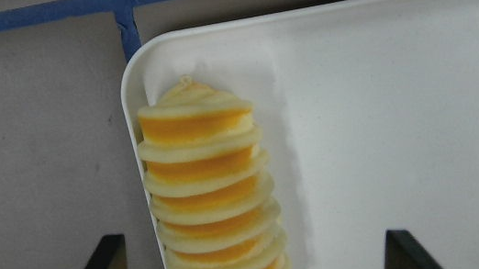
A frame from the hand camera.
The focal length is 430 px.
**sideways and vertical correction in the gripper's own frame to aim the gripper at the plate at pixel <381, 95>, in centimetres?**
7.4cm to the right, then 4.6cm up

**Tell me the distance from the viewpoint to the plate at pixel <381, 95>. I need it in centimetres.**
23.0cm

